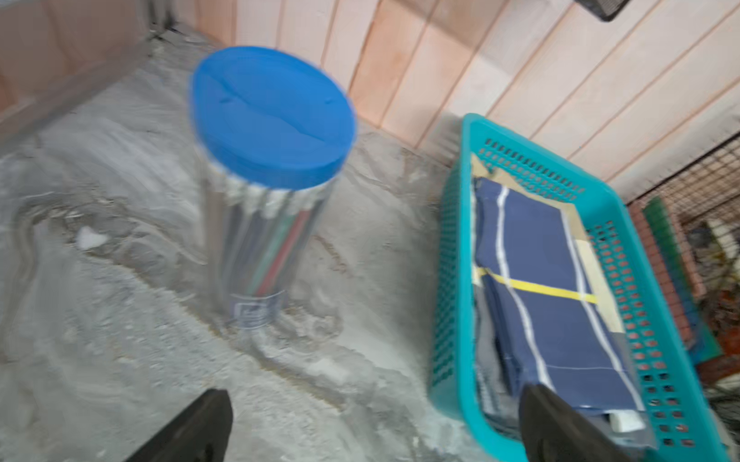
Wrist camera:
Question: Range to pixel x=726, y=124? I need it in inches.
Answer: about 15.2 inches

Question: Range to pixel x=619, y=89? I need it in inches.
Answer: about 15.3 inches

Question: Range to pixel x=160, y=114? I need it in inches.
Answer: about 13.7 inches

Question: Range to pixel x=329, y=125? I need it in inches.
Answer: about 5.3 inches

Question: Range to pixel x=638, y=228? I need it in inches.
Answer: about 16.8 inches

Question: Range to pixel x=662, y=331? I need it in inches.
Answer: about 12.1 inches

